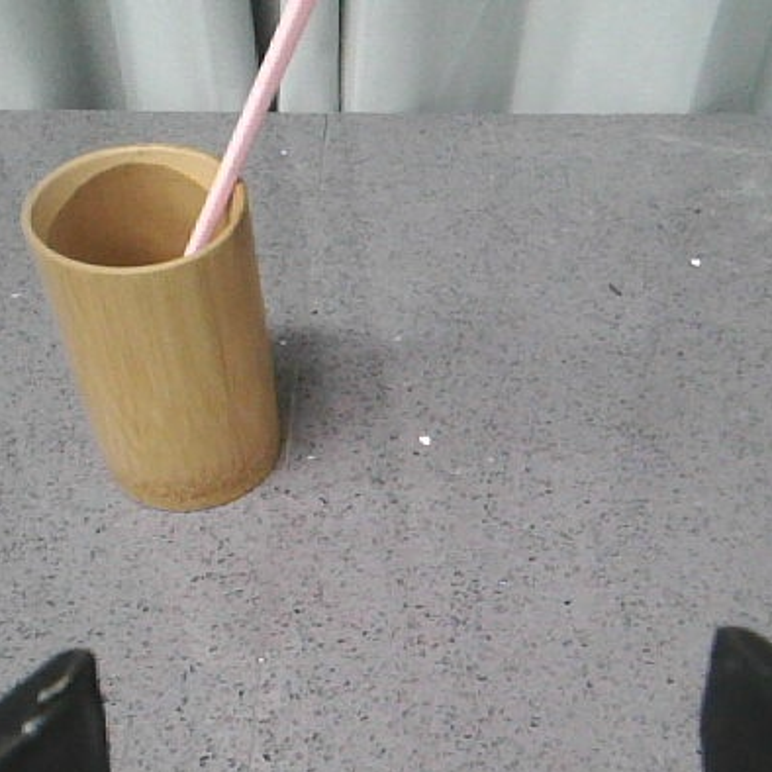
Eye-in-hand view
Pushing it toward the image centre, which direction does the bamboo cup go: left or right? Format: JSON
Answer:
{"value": "right"}
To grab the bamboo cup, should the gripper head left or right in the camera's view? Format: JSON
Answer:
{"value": "left"}
